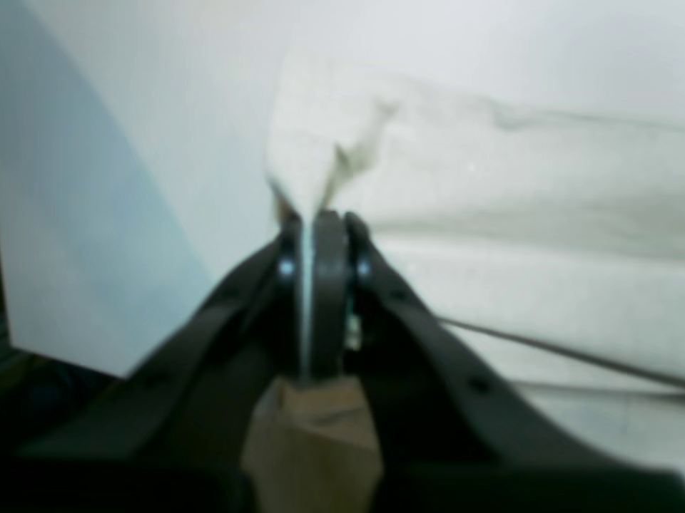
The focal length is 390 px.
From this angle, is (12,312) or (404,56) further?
(12,312)

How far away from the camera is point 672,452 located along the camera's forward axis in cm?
15.0

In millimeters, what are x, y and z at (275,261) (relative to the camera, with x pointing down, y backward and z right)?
(1, -102, -18)

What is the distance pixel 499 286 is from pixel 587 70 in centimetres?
7.7

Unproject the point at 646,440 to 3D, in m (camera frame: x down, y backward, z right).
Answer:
(0.069, -0.151, 0.114)

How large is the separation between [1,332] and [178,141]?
0.476 m

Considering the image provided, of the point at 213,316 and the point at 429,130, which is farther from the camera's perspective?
the point at 429,130

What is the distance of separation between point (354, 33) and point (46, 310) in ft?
0.704

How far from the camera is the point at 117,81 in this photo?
6.47 inches

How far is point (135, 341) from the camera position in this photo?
0.199 metres

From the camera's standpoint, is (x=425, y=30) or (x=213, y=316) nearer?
(x=213, y=316)

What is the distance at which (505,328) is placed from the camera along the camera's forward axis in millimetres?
148

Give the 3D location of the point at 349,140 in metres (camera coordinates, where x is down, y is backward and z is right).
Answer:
(-0.042, -0.140, 0.002)

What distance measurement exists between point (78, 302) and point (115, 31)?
0.446ft

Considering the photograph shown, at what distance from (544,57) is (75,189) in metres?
0.208

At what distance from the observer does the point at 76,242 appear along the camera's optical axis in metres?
0.191

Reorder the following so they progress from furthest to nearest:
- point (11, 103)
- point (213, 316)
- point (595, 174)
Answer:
point (11, 103)
point (595, 174)
point (213, 316)

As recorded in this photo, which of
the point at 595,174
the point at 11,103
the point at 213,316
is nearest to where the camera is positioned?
the point at 213,316

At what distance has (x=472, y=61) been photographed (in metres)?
0.139

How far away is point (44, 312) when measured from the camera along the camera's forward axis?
20.7 cm

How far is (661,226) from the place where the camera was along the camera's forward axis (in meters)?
0.132

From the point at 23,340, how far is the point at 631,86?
31.3 cm

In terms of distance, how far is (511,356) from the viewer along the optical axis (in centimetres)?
15.1
